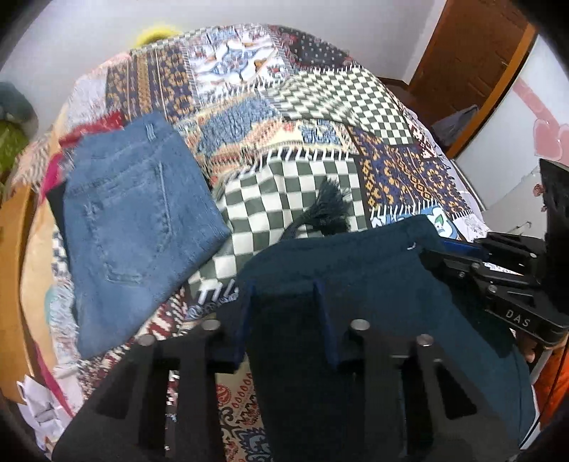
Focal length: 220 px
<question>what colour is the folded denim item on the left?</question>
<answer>Faded blue</answer>
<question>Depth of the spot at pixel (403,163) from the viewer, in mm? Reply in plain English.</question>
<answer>The spot at pixel (403,163) is at a depth of 322 millimeters.</answer>
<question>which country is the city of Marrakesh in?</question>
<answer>Morocco</answer>
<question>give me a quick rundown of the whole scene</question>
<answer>A bed with a patchwork-patterned cover has a folded denim item on the left and a dark soft garment spread out in front. Black gripper hardware shows at the bottom, and another black device is at the right edge. There's a pale wall and a brown wooden door or panel in the background.</answer>
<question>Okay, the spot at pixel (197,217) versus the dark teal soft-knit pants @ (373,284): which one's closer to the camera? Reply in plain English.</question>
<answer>Of the spot at pixel (197,217) and the dark teal soft-knit pants @ (373,284), the lower depth value goes to the dark teal soft-knit pants @ (373,284).</answer>
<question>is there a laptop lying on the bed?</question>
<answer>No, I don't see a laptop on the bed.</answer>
